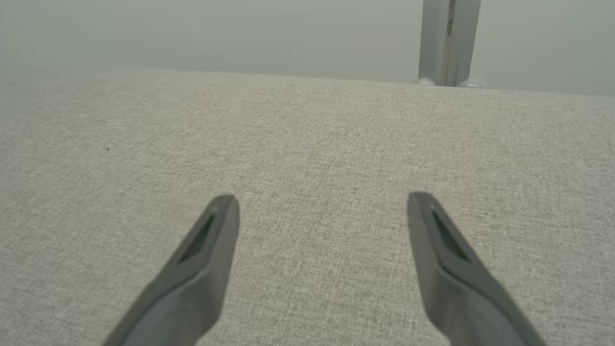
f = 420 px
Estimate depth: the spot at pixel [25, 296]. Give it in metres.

roughly 0.194m

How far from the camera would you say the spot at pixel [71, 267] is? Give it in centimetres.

roughly 20.5cm

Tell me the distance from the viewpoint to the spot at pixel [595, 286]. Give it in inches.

roughly 6.8in

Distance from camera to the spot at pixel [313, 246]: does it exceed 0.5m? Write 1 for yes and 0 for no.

0

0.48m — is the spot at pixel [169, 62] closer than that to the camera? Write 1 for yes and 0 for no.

0

